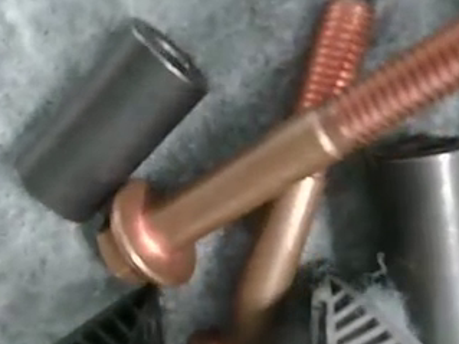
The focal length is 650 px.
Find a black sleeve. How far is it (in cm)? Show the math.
Position in the image: (111, 120)
Opposite edges: (35, 197), (175, 42)
Size in pixels = √((175 − 35)² + (197 − 42)²) = 209 px
Real size ≈ 3.6 cm
Depth = focal length × real size / size in pixels = 650 × 3.6 / 209 = 11.2 cm
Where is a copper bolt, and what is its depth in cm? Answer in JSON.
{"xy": [271, 258], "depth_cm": 11.0}
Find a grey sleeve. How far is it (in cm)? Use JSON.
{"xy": [438, 242], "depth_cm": 9.7}
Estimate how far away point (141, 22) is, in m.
0.110
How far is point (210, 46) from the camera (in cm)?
11.1
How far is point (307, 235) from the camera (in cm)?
11.1
